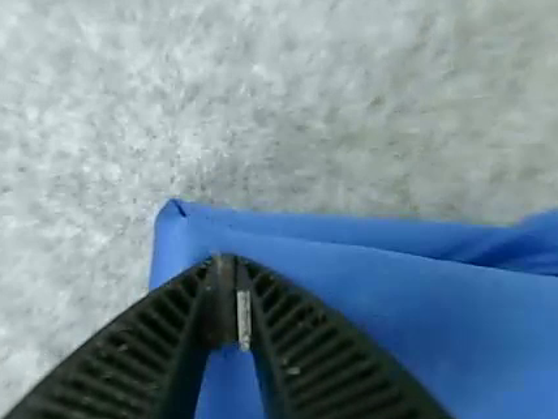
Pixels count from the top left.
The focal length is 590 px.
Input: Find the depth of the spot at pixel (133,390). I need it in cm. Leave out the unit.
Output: 9
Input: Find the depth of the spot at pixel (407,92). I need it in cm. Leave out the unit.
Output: 14
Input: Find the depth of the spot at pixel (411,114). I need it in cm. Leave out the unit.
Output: 14
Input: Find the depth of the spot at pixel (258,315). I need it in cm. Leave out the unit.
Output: 11
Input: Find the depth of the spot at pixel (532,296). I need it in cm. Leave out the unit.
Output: 15
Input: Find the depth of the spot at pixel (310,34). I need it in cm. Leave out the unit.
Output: 14
